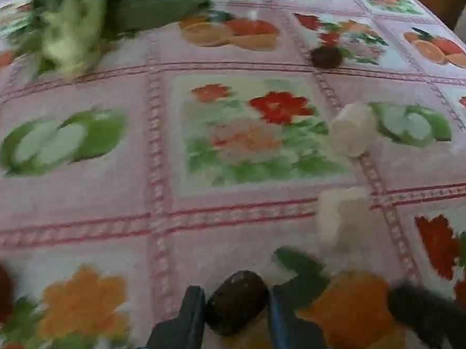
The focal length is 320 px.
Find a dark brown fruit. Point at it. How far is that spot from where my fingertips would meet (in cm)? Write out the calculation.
Where the fingertips would meet: at (234, 296), depth ≈ 13.1 cm
Dark brown fruit: at (237, 308), depth ≈ 11.3 cm
Ahead = object depth - fingertip depth = 11.3 - 13.1 = -1.8 cm
Right of the fingertips ≈ 0.1 cm
Down from the fingertips ≈ 0.0 cm
Total distance = √(ahead² + right² + down²) = √((-1.8)² + 0.1² + 0.0²) = 1.8 cm
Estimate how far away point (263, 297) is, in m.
0.119
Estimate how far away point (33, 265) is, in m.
0.129
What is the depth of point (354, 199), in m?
0.142
